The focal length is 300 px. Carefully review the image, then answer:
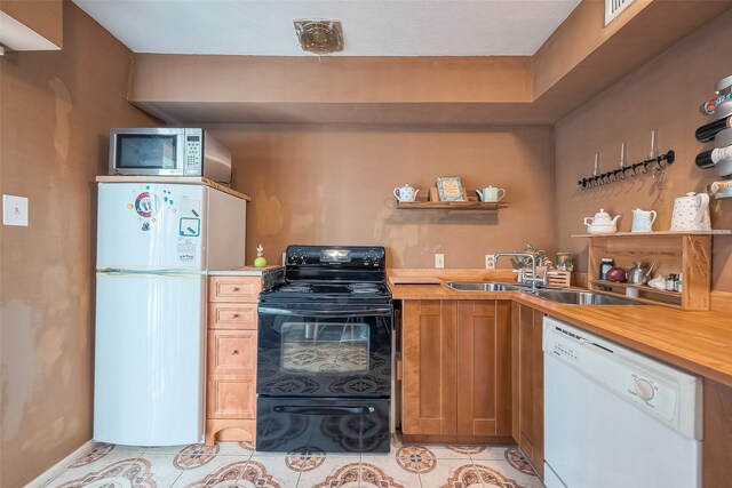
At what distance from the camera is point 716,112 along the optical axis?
123 centimetres

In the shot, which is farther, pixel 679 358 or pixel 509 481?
pixel 509 481

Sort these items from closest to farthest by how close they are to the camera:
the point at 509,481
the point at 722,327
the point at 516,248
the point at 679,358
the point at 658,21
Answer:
the point at 679,358 → the point at 722,327 → the point at 658,21 → the point at 509,481 → the point at 516,248

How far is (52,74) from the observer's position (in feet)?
5.04

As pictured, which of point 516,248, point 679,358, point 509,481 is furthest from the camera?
point 516,248

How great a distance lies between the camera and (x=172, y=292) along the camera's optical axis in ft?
5.56

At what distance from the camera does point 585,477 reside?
1125 millimetres

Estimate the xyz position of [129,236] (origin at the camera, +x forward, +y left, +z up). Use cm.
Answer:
(169, 131, 4)

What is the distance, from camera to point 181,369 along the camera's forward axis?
169cm

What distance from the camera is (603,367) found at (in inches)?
40.6

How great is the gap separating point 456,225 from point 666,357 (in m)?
1.70

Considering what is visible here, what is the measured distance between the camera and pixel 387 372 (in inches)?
67.5

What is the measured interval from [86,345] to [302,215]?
1.52m

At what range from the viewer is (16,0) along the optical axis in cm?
121

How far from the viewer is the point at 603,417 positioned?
104 centimetres

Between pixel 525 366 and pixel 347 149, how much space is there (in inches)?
75.1

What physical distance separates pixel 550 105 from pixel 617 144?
488mm

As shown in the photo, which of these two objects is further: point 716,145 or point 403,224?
point 403,224

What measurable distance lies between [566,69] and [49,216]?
9.19 ft

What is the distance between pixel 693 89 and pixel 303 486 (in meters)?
2.60

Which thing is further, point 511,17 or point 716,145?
point 511,17

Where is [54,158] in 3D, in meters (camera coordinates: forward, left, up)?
(1.55, 1.58, 0.44)

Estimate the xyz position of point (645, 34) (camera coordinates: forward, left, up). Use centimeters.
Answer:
(136, -125, 94)
